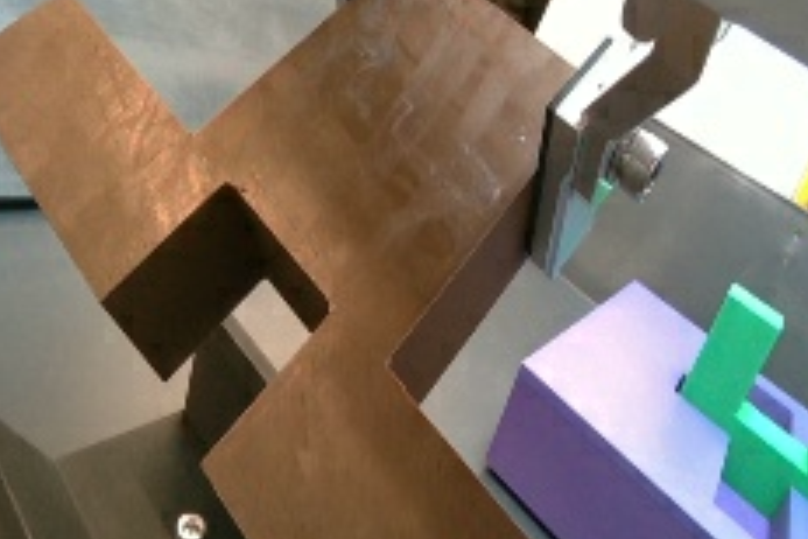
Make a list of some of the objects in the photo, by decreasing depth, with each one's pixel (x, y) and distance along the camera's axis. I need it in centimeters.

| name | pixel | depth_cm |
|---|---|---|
| green block | [764, 460] | 30.7 |
| green block | [746, 330] | 30.7 |

